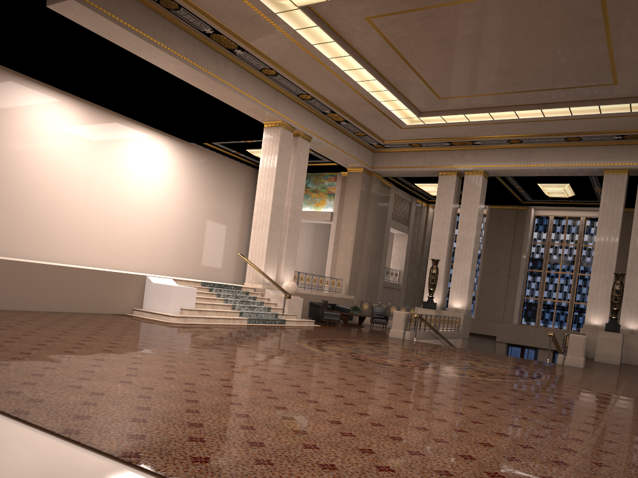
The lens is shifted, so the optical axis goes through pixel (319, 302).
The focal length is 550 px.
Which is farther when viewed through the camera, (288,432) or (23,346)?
(23,346)

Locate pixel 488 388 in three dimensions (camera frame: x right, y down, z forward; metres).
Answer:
(2.46, 1.25, 7.95)

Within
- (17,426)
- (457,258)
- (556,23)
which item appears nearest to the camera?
(17,426)

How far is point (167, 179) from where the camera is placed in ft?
69.2

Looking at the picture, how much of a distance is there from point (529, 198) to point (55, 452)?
2528 centimetres

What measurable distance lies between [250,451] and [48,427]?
130cm

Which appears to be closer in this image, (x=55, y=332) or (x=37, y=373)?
(x=37, y=373)

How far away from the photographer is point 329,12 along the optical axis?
12.5 meters

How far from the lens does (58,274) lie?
1143cm

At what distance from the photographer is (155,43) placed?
42.4 ft

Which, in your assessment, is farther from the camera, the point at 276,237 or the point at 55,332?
the point at 276,237

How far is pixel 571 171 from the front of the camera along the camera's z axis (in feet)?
62.9

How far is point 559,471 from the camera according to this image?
399 cm

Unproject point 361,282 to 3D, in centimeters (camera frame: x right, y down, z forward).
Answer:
(180, -80, 2314)

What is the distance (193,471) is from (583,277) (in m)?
25.8

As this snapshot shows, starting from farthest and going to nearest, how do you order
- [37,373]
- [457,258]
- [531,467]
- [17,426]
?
1. [457,258]
2. [37,373]
3. [531,467]
4. [17,426]

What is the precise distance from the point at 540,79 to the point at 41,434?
49.8 ft

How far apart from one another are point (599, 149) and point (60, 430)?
63.9 feet

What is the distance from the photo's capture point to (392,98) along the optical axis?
16942 millimetres

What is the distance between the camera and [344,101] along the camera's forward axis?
1774cm

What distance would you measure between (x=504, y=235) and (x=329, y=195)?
901cm

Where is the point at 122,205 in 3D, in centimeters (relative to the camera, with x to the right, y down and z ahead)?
(-698, -342, 1949)

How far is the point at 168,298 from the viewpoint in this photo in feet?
42.5
